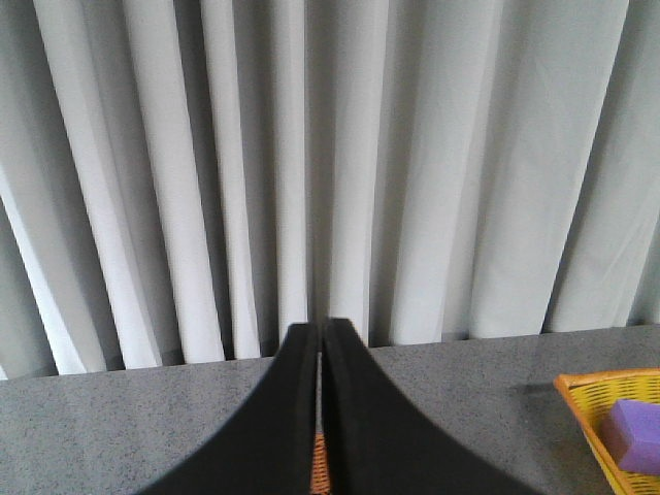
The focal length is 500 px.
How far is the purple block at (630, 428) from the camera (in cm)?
58.5
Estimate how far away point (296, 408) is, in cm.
7.6
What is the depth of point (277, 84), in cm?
59.6
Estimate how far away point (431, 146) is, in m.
0.650
